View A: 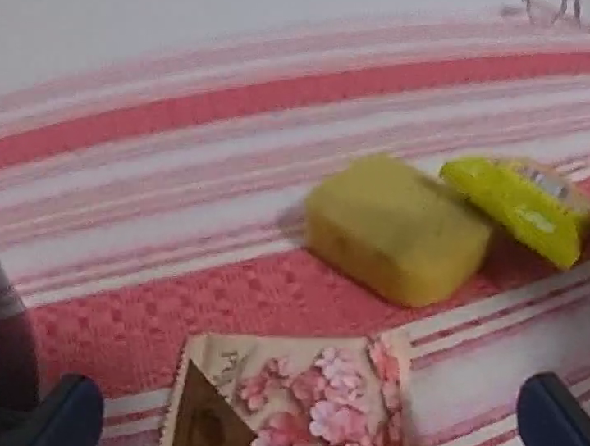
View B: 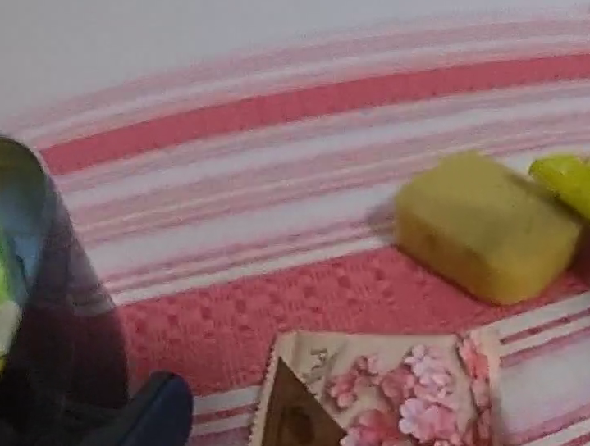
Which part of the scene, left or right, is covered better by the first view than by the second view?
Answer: Right.
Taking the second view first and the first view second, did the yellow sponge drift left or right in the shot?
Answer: Left.
